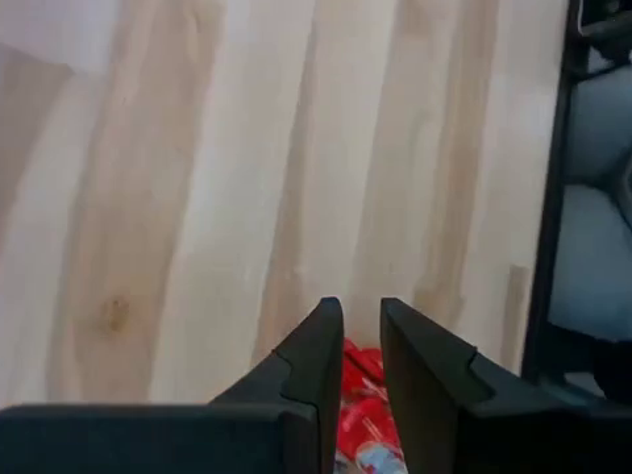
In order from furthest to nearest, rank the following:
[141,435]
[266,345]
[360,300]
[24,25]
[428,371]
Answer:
[360,300] → [266,345] → [24,25] → [428,371] → [141,435]

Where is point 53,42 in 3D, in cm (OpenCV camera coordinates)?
(-10.5, -7.7, 17.1)

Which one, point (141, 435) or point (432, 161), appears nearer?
point (141, 435)

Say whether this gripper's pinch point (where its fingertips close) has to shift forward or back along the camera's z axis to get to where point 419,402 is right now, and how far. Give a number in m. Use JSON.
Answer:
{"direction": "back", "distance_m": 0.034}

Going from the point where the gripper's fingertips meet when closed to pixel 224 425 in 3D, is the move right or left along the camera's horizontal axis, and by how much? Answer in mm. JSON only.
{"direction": "left", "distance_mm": 20}

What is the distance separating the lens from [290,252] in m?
0.21

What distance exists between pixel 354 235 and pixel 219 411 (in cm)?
19.6

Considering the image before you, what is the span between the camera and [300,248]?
0.22m

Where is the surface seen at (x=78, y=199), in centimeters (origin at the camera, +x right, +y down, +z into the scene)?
(-9.8, -1.5, 17.6)

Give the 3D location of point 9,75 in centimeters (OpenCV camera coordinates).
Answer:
(-11.8, -6.2, 16.5)

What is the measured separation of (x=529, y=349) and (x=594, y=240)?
0.43 m

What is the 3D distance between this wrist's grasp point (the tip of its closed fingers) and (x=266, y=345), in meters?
0.11

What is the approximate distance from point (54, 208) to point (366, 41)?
0.564 ft

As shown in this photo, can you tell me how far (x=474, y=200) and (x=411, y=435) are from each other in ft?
0.68

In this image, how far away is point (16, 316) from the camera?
16.8 cm

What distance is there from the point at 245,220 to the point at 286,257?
2.8cm

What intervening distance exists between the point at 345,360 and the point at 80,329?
12.1 cm

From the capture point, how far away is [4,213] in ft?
0.54

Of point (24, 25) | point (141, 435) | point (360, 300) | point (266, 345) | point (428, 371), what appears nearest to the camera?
point (141, 435)

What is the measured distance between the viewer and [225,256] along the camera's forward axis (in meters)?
0.20

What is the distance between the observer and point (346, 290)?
8.98 inches

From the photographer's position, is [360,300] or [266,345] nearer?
[266,345]

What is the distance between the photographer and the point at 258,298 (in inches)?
8.20

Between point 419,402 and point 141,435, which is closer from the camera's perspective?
point 141,435

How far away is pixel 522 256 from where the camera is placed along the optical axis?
0.919ft

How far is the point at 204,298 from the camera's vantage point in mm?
198

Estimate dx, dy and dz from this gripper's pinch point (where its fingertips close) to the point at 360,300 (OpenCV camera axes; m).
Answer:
(0.012, 0.015, 0.122)
